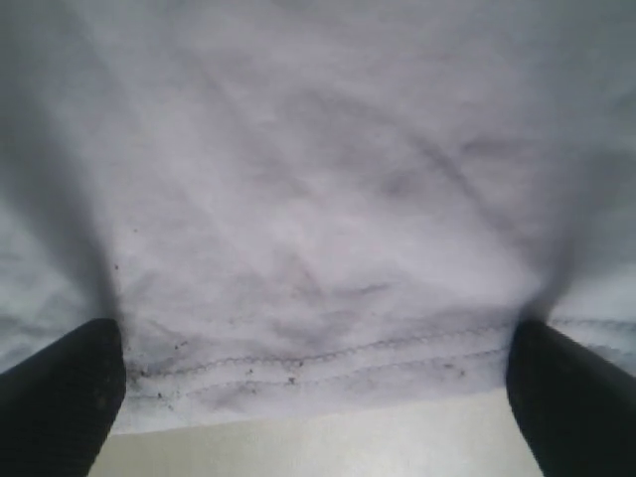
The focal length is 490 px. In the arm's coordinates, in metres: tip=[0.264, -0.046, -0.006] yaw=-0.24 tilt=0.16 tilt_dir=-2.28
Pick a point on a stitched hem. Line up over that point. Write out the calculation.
Stitched hem: pixel (318, 369)
Going straight down, the gripper lands at: (315, 337)
Offset right in the picture ≈ 0.000 m
Offset up in the picture ≈ -0.010 m
Picture right, in the arm's axes = (cos(yaw), sin(yaw)) = (cos(-0.24), sin(-0.24)) = (0.971, -0.238)
Picture up, in the arm's axes = (-sin(yaw), cos(yaw)) = (0.238, 0.971)
Move = offset right × picture right + offset up × picture up = 0.000 × (0.971, -0.238) + (-0.010) × (0.238, 0.971) = (-0.002, -0.010) m
Goal = tip + move = (0.264, -0.046) + (-0.002, -0.010) = (0.262, -0.056) m
Length of the move = √((-0.002)² + (-0.010)²) = 0.010 m
Lined up before moving (within 0.02 m)? 0.010 < 0.02, so yes
